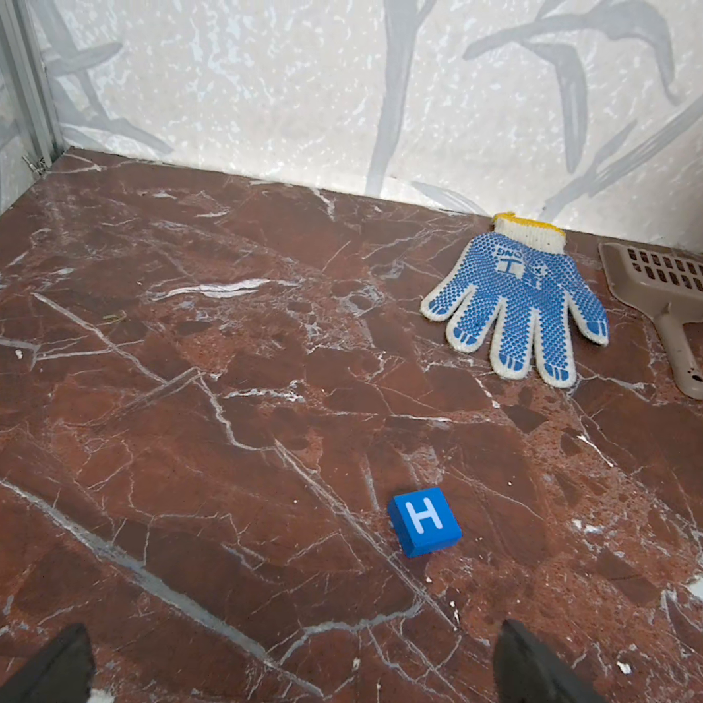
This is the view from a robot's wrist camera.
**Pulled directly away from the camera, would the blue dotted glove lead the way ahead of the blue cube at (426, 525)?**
yes

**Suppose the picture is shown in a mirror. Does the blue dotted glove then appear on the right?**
no

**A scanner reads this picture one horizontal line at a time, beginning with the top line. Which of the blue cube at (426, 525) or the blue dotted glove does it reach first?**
the blue dotted glove

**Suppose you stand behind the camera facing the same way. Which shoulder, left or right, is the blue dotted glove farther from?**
left

